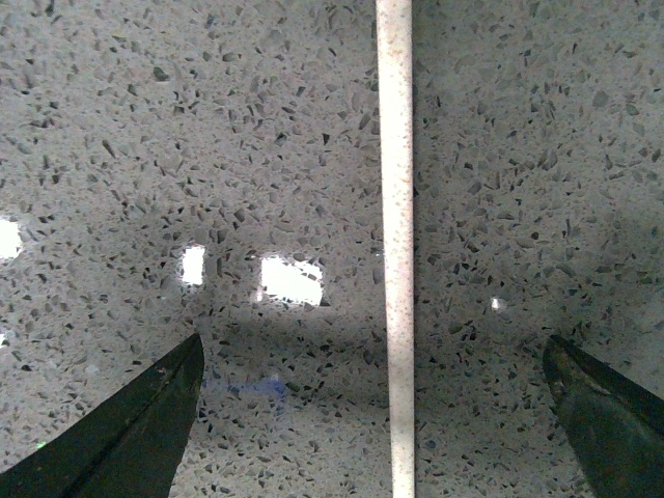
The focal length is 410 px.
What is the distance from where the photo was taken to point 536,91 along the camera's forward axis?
89mm

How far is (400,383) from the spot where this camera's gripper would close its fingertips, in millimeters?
13

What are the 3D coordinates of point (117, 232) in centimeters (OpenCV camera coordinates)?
(-5.4, -0.5, 10.3)

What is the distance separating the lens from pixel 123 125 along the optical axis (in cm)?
9.7

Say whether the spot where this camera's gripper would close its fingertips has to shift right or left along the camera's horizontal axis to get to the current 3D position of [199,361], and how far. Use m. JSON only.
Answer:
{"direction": "left", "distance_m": 0.039}

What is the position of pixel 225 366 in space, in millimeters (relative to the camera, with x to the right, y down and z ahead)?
(-28, 30, 108)

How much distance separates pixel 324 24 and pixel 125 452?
0.09m

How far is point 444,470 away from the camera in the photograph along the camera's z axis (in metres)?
0.11

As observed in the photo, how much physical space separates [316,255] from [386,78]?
0.139ft

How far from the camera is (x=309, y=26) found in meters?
0.09

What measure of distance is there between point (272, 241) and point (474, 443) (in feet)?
0.24

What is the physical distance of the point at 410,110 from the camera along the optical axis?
0.284ft

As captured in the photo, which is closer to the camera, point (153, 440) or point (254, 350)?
point (153, 440)

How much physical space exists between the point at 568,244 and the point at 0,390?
155 mm

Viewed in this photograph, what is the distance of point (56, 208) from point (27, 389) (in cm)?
5.3

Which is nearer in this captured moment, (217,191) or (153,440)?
(153,440)

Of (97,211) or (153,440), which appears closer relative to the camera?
(153,440)

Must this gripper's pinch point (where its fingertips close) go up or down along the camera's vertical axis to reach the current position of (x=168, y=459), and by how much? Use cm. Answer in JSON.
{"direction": "down", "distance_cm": 1.9}

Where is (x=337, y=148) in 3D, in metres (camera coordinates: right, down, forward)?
(0.001, -0.024, 0.094)

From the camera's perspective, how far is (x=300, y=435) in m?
0.11

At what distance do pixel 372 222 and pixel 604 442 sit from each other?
0.214ft

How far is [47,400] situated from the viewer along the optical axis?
0.375 feet

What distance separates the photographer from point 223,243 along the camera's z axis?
3.98 inches

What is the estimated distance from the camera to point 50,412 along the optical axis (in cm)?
11.5

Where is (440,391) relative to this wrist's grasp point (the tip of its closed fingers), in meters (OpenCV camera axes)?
(0.020, 0.013, 0.005)
